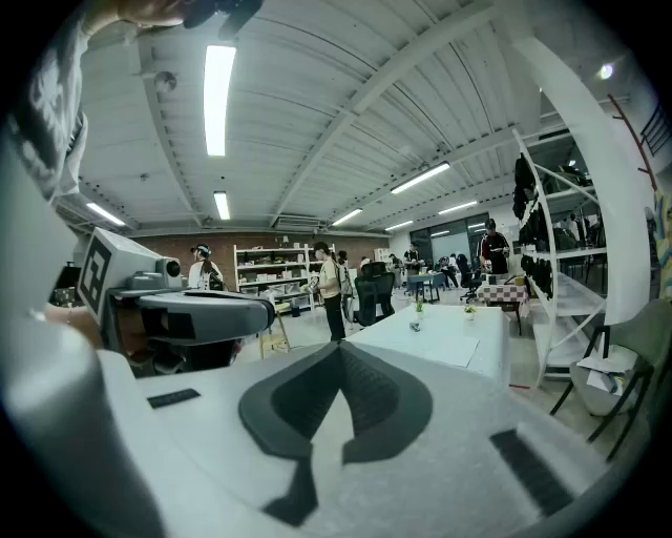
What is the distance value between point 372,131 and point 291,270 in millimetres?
4020

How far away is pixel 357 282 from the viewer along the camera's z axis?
6.195 ft

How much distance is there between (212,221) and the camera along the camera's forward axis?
3935mm

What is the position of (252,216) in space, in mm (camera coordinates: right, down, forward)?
(-2556, -1427, 4264)

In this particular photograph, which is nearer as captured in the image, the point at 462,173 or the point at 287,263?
the point at 462,173

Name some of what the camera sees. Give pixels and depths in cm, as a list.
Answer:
- paper (446,346): 51.0 cm

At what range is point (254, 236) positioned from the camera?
460.8 centimetres

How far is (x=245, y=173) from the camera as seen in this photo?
2.35m

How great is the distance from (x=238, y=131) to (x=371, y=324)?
9.825 feet

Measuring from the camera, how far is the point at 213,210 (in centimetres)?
335.2

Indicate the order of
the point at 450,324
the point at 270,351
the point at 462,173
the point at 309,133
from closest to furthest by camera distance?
the point at 450,324, the point at 309,133, the point at 270,351, the point at 462,173

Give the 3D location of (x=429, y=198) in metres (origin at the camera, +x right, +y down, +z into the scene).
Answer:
(2.807, -2.040, 4.214)

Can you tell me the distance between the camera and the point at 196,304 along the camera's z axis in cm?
8.7

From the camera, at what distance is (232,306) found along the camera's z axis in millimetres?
104

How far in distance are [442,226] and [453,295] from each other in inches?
103.76

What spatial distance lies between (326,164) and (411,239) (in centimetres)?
439.4

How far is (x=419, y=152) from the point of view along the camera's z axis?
2.24 m

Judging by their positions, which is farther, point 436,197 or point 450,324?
point 436,197
